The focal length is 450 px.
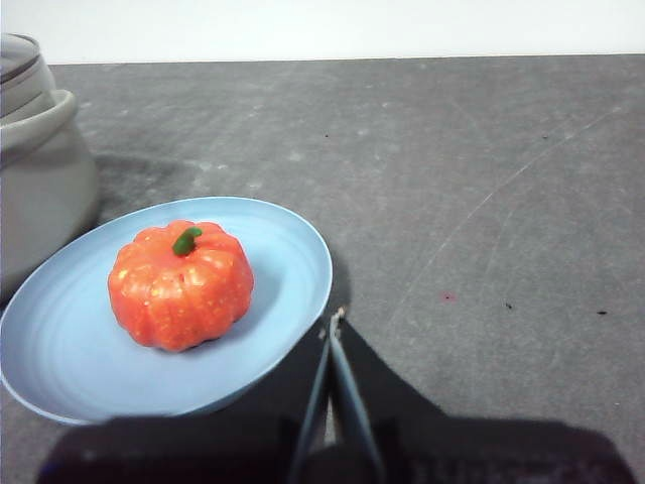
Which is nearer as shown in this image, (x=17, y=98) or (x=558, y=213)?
(x=17, y=98)

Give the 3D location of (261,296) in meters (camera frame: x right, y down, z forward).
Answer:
(-0.046, 0.038, 0.302)

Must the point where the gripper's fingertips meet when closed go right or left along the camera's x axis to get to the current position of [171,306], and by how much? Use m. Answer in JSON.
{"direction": "left", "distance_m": 0.083}

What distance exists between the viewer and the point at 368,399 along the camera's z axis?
0.08 meters

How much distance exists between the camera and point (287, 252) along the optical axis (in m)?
0.33

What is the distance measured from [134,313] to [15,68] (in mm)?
180

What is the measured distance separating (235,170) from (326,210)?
122 mm

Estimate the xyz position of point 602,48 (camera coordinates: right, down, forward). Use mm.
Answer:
(391, -276, 656)

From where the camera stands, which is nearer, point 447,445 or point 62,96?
point 447,445

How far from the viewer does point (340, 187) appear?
41.3 centimetres

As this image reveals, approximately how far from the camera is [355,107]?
1.850 ft

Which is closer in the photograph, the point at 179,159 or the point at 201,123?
the point at 179,159

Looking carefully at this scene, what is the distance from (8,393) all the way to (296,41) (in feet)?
2.10

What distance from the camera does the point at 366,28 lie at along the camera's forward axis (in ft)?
2.31

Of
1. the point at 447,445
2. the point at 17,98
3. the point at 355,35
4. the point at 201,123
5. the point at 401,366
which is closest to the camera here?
the point at 447,445

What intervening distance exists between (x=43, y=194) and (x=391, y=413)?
300mm

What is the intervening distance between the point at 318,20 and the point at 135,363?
2.019 feet

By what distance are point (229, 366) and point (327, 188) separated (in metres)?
0.20

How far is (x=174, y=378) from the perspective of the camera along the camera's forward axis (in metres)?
0.26

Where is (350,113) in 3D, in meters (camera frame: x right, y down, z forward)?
(0.024, -0.154, 0.550)

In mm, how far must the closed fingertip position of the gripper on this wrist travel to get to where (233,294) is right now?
138

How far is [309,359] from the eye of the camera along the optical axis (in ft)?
0.33

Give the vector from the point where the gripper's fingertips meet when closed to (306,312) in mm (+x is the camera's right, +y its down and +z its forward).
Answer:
(-15, 19, 152)

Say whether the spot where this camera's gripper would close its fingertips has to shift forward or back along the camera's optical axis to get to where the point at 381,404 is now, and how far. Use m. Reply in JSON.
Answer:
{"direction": "back", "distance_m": 0.051}

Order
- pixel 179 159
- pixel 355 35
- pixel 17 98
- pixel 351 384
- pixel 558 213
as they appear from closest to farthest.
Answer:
pixel 351 384 < pixel 17 98 < pixel 558 213 < pixel 179 159 < pixel 355 35

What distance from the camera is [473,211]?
0.37m

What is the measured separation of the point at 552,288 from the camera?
29.3 cm
